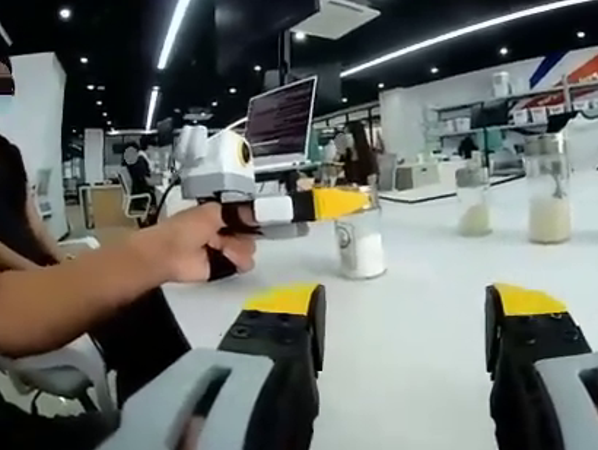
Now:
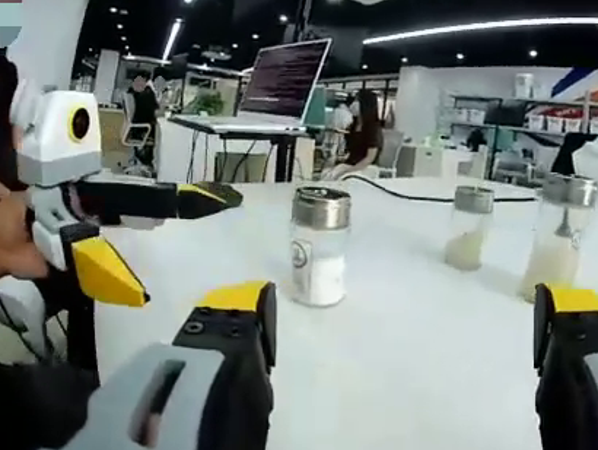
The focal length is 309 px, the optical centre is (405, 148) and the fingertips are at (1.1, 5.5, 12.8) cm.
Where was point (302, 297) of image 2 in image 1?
[350, 272]
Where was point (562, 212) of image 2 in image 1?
[553, 181]
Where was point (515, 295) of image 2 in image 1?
[525, 243]
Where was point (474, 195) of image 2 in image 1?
[471, 171]
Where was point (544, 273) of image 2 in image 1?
[543, 224]
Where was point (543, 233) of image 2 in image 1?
[536, 195]
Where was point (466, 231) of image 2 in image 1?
[472, 205]
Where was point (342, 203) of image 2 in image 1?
[371, 188]
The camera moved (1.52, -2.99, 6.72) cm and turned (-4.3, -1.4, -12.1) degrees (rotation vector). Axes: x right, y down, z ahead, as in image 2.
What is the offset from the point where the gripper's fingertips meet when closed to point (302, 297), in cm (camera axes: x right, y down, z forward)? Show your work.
Match in image 1: (350, 272)
Lens distortion: too large to triangulate
Depth by eye ≈ 20.4 cm
Right of the camera ≈ -7.7 cm
Down from the camera ≈ 11.2 cm
From the fingertips = (right, down, depth) - fingertips = (-7.7, 11.2, 20.4) - (1.1, 5.5, 12.8) = (-8.8, 5.7, 7.6) cm
Would the fingertips close on that exact spot? no
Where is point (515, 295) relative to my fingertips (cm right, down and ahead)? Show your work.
Match in image 1: (525, 243)
Lens distortion: too large to triangulate
Depth by eye ≈ 26.1 cm
Right of the camera ≈ 10.7 cm
Down from the camera ≈ 14.3 cm
From the fingertips = (right, down, depth) - fingertips = (10.7, 14.3, 26.1) - (1.1, 5.5, 12.8) = (9.6, 8.8, 13.3) cm
Would the fingertips close on that exact spot? no
